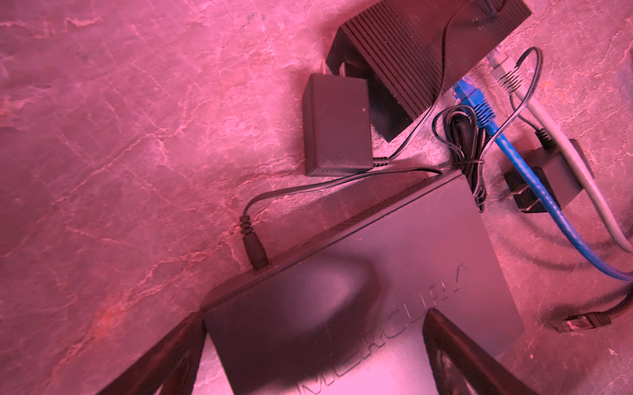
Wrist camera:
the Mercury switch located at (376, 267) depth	11 cm
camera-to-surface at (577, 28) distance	23 cm
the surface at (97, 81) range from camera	12 cm
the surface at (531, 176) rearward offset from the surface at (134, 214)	4 cm
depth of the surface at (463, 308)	12 cm
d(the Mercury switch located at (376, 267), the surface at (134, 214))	13 cm
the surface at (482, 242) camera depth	13 cm
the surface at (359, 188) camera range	15 cm
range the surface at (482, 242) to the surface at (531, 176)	7 cm
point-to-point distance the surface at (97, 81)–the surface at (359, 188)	15 cm
